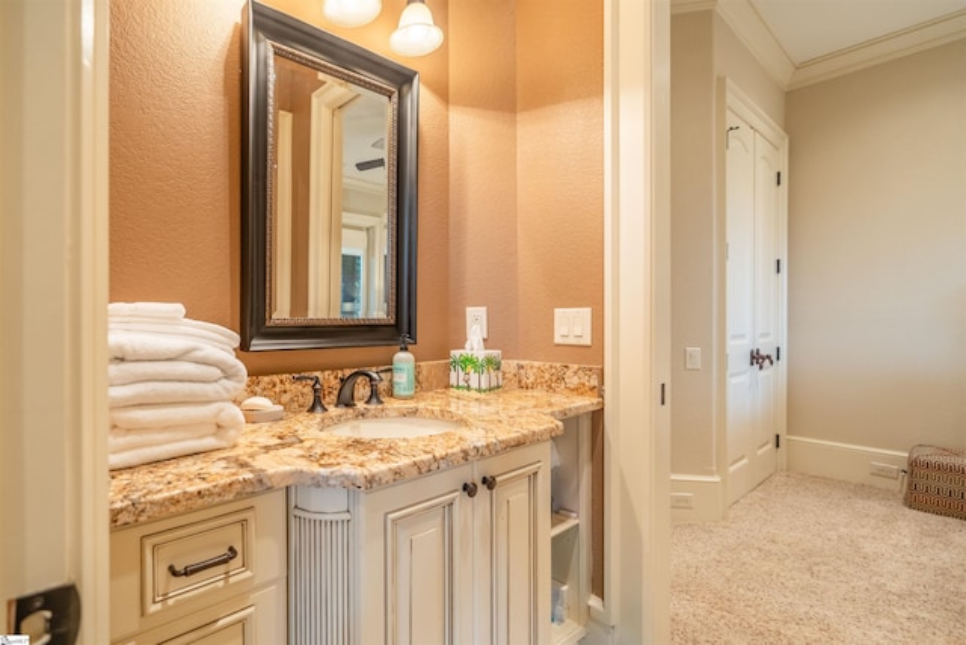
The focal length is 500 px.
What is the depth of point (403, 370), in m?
1.560
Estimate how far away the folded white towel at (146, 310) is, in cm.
95.8
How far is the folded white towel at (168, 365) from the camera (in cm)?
89.6
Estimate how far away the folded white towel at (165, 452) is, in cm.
88.9
